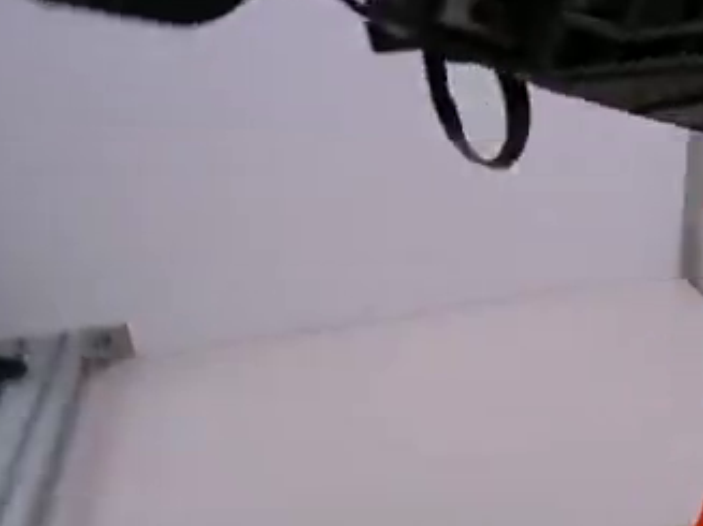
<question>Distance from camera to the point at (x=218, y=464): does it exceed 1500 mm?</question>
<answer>no</answer>
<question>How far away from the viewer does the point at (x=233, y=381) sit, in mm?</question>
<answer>846 mm</answer>
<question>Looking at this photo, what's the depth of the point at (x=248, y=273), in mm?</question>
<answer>891 mm</answer>
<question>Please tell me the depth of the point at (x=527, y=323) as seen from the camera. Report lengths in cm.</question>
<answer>88.9 cm</answer>
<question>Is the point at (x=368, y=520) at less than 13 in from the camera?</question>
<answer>no</answer>
